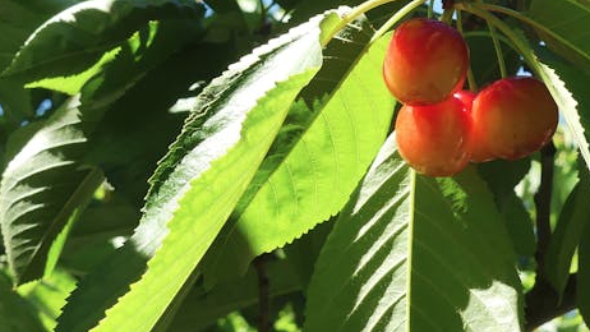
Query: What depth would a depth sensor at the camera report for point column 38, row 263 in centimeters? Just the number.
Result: 49.0
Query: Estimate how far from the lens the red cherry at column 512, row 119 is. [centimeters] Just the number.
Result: 38.6
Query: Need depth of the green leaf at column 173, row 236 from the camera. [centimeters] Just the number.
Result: 31.8
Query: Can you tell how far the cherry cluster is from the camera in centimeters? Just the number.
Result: 39.3
